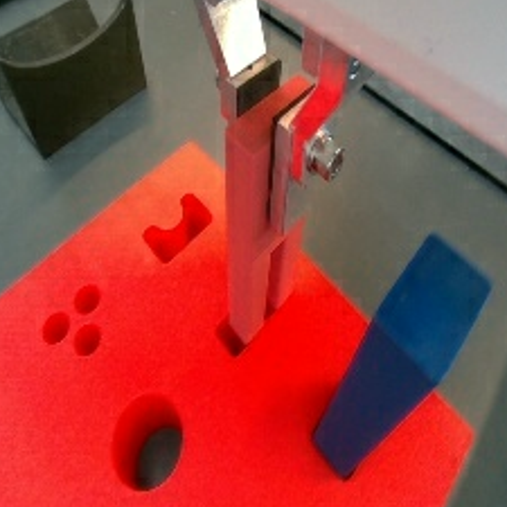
Tell which is farther away: the board at <226, 415> or the peg at <404, 359>.
=> The board lies farther out.
what's the real distance the peg at <404, 359> to the board at <226, 415>
Measure in cm.
=> I'd say 10.9 centimeters.
Give me a length estimate for the peg at <404, 359>. Measure in cm.
=> I make the peg at <404, 359> about 10.0 centimeters.
